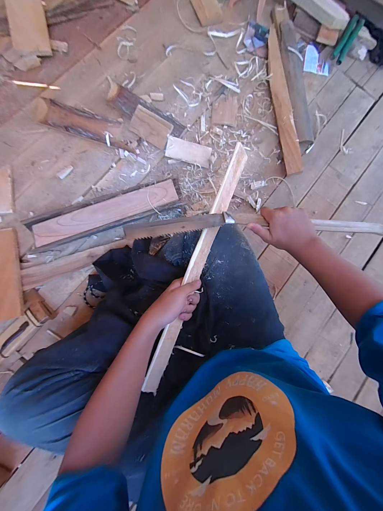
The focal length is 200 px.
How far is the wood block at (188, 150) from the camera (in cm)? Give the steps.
Endpoints: (165, 146), (209, 159)
Actual size ≈ 14.2 cm
Size in pixels = √((209 − 165)² + (159 − 146)²) = 46 px
Distance = focal length × actual size ÷ size in pixels = 200 × 14.2 ÷ 46 = 61.7 cm
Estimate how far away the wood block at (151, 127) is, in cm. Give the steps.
Endpoints: (132, 116), (168, 138)
Actual size ≈ 12.7 cm
Size in pixels = √((168 − 132)² + (138 − 116)²) = 42 px
Distance = focal length × actual size ÷ size in pixels = 200 × 12.7 ÷ 42 = 60.5 cm
